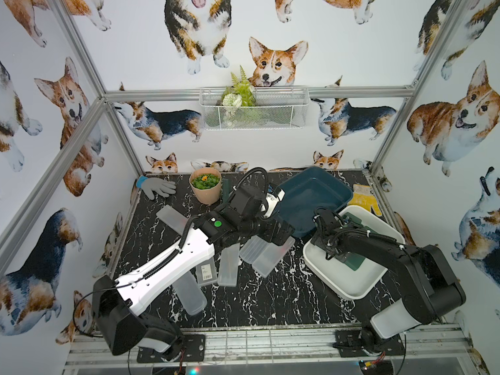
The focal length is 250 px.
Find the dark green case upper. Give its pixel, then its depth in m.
(227, 178), 1.221 m
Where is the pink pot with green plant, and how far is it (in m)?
(206, 182), 1.033 m
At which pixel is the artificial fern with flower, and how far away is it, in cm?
(237, 100), 83.2 cm
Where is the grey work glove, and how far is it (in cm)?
(151, 185), 118.6 cm
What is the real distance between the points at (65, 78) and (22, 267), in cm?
56.5
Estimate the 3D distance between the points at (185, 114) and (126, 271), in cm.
66.5
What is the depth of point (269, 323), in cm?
80.5
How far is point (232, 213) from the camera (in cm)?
55.6
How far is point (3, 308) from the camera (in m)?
0.543
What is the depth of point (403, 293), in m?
0.492
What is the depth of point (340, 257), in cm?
83.3
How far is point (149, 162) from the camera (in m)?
1.234
